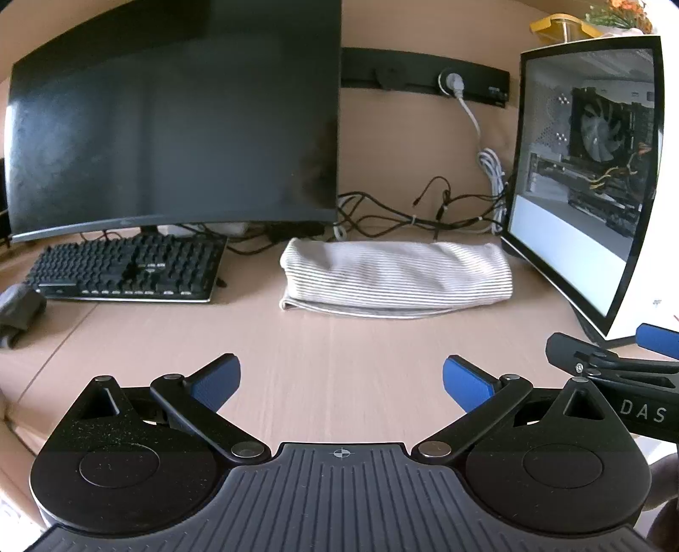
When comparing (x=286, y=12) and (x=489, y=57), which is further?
(x=489, y=57)

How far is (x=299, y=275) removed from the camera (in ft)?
1.220

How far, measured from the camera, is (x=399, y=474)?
53mm

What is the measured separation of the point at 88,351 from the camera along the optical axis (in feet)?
1.006

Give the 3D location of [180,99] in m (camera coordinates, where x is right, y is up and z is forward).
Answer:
(-0.222, 0.264, 0.363)

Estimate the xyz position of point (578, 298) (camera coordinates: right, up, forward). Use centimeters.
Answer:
(36.0, -2.2, 37.3)

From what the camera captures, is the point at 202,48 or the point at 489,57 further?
the point at 489,57

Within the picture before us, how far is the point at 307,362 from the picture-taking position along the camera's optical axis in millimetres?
312

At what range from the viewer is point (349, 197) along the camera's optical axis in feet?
1.912

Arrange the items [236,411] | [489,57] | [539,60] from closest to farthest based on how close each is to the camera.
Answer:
[236,411], [539,60], [489,57]

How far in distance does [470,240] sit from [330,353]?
1.490 ft

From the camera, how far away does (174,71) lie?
0.344 metres

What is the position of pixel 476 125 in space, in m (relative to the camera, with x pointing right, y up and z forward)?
(0.268, 0.301, 0.510)

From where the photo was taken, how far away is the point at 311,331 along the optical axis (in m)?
0.357

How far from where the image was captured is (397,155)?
59.2cm

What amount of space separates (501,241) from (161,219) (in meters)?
0.647

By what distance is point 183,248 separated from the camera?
1.489 feet

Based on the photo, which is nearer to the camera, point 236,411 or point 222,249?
point 236,411

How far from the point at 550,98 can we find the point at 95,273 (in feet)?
2.652

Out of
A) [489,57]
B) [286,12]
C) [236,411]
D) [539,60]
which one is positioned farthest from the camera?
[489,57]

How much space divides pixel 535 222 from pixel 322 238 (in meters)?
0.405
